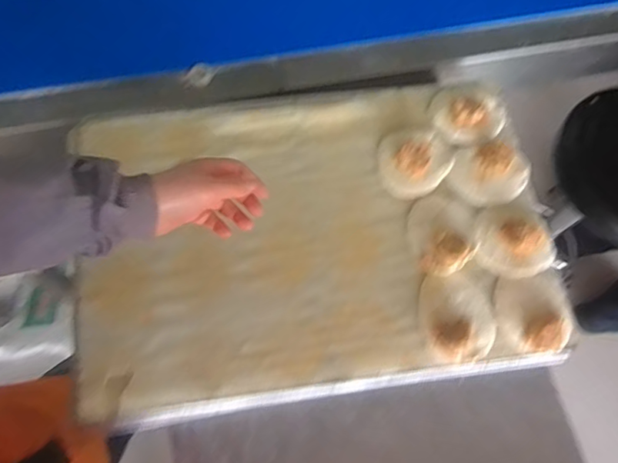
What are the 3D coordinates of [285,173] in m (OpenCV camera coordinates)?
(-0.031, -0.078, 0.689)

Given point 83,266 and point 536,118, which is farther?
point 536,118

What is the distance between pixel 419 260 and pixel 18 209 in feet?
1.463

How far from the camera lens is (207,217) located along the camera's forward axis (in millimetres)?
568

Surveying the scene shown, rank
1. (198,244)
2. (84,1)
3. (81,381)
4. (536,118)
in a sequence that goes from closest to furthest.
(81,381) → (198,244) → (84,1) → (536,118)

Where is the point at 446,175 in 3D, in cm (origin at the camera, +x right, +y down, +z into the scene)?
(18.6, -7.5, 69.6)

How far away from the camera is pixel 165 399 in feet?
1.951

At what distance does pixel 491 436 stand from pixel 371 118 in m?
0.443

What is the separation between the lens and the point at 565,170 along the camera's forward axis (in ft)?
3.266

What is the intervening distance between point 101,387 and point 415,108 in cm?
54.5

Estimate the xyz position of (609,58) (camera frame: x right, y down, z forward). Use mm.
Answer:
(506, -292, 870)

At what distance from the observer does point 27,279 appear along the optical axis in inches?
56.39

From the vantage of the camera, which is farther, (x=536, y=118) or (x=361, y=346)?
(x=536, y=118)

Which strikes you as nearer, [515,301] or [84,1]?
[515,301]

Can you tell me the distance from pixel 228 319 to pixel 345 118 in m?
0.316

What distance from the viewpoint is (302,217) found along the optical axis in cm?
67.8

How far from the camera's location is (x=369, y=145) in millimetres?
704

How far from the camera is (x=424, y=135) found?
70.0 centimetres

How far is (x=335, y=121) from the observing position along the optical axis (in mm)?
714

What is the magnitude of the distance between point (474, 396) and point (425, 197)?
10.31 inches

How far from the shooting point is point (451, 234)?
0.639m

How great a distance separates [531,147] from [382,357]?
3.440 ft

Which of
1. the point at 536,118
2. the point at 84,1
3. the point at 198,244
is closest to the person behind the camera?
the point at 198,244
